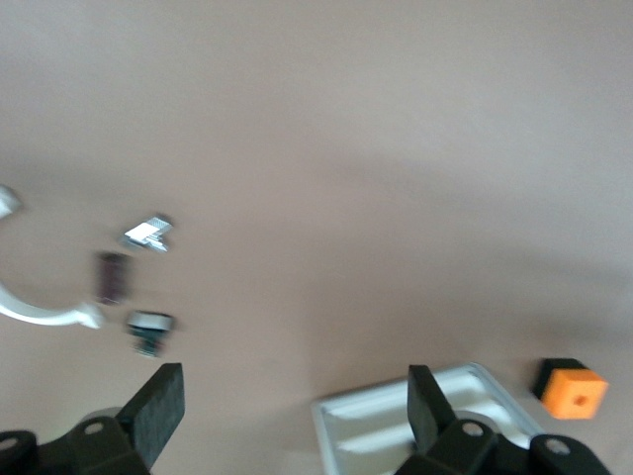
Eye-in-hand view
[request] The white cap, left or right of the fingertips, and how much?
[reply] left: 21.1 centimetres
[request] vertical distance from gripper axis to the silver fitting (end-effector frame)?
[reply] up: 4.6 centimetres
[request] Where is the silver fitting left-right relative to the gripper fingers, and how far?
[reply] left: 20.1 centimetres
